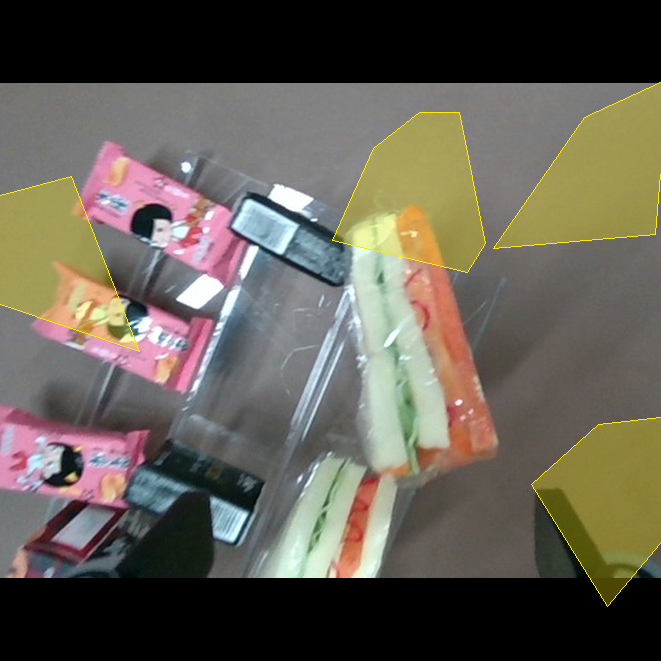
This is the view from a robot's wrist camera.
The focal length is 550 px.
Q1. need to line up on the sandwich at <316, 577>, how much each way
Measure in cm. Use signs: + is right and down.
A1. -3.9, +9.7

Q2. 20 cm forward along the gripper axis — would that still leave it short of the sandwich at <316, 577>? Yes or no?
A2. no

